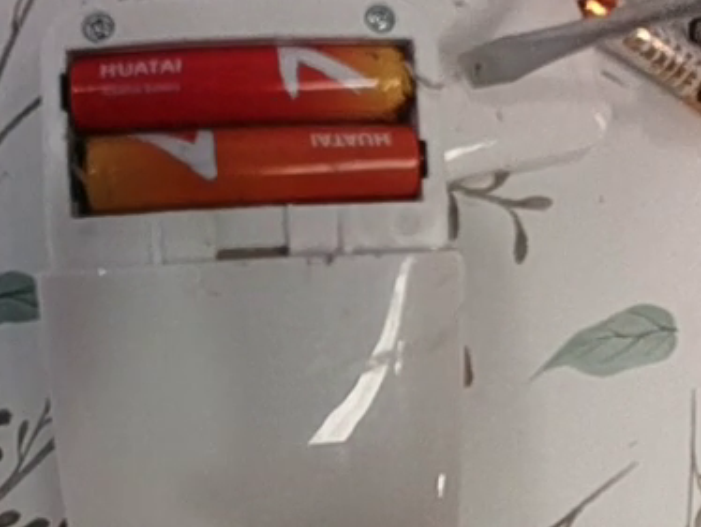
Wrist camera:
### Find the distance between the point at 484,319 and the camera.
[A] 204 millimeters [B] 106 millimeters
B

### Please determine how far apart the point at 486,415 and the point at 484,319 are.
16 millimeters

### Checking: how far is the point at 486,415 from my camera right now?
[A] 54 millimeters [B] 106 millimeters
B

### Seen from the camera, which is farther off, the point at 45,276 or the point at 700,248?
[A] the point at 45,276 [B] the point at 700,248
B

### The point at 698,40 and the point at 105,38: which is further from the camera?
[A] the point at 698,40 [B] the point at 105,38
A

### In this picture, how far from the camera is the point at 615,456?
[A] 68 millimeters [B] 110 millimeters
B

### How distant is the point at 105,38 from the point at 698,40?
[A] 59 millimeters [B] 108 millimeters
B

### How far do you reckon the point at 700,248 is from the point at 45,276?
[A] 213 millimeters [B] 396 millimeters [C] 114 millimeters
C

